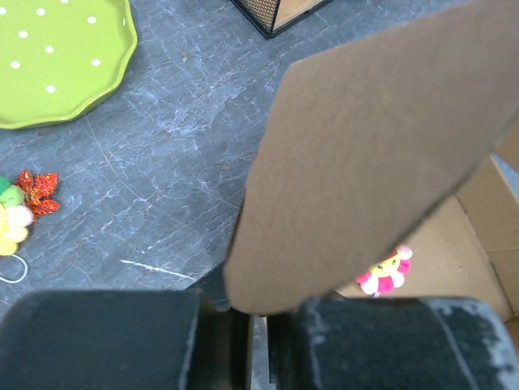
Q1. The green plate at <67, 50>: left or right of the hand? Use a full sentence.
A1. Measured against the claw, the green plate at <67, 50> lies left.

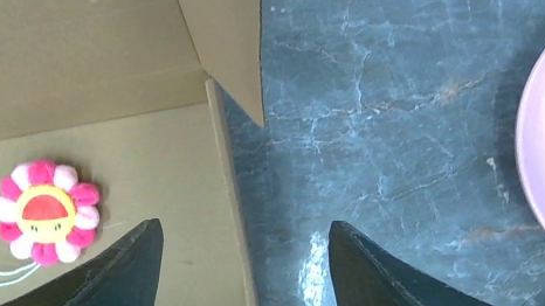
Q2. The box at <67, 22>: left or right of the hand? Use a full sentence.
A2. Measured against the claw, the box at <67, 22> lies left.

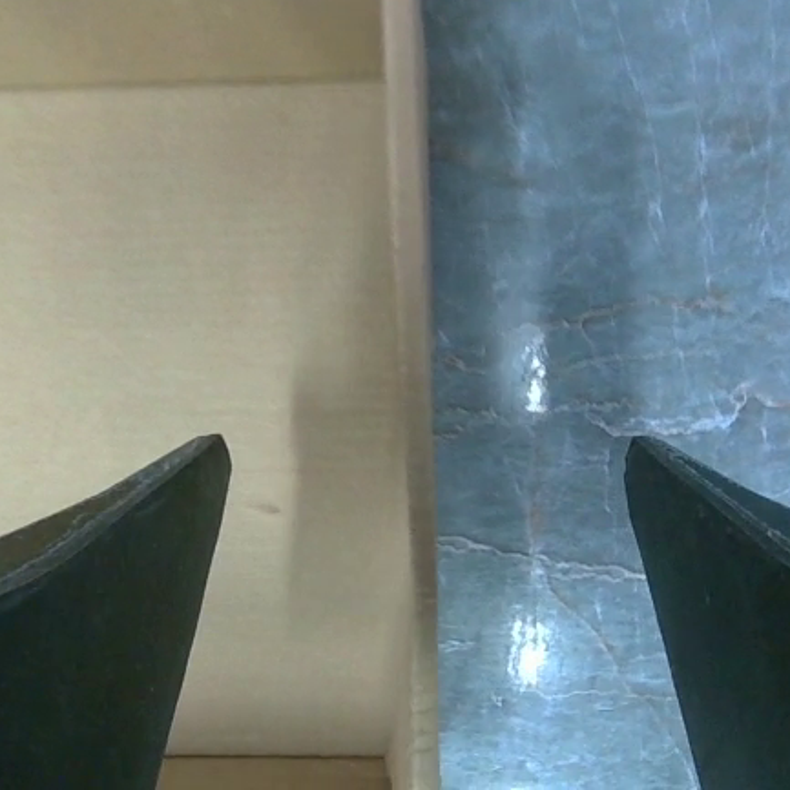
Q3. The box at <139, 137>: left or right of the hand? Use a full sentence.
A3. Measured against the claw, the box at <139, 137> lies left.

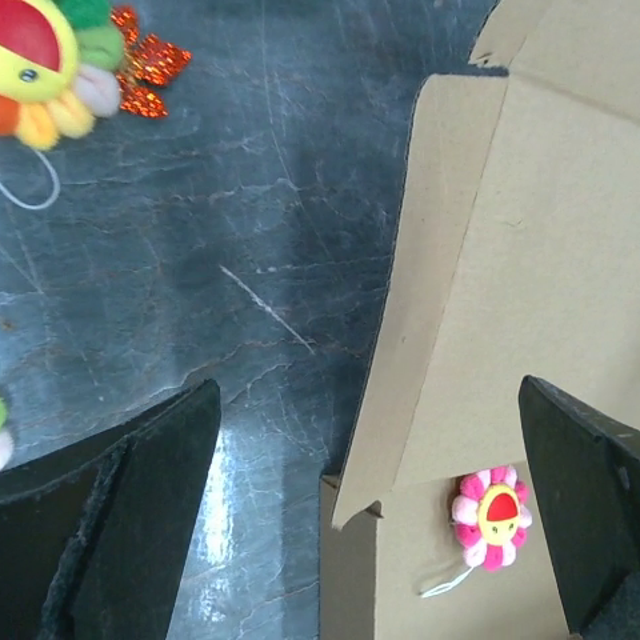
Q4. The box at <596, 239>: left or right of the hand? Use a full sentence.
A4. Measured against the claw, the box at <596, 239> lies right.

